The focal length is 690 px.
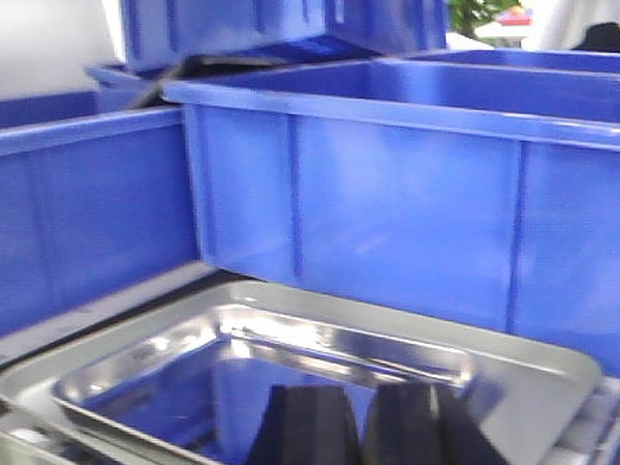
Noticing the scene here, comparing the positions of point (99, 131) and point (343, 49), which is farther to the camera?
point (343, 49)

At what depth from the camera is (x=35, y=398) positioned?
46.3 cm

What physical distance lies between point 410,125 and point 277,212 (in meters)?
0.162

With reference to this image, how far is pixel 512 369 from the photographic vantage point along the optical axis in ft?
1.512

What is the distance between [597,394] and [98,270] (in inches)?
17.00

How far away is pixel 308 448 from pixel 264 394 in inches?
15.87

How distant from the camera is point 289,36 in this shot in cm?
80.5

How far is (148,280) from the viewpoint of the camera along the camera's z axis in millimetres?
661

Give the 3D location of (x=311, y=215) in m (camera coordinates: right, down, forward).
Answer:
(0.001, -0.014, 0.572)

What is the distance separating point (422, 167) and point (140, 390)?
0.257 meters

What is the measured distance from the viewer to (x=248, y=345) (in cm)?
55.7

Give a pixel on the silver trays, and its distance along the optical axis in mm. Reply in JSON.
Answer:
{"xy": [322, 358], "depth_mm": 523}

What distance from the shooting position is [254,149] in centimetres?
57.7

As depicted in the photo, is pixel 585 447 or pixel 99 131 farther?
pixel 99 131

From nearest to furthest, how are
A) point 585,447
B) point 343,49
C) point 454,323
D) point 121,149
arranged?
point 585,447 < point 454,323 < point 121,149 < point 343,49

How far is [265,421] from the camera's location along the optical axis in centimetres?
10.9

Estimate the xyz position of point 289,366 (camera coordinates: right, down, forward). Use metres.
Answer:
(-0.016, 0.102, 0.521)

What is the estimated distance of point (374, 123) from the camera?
0.500 m
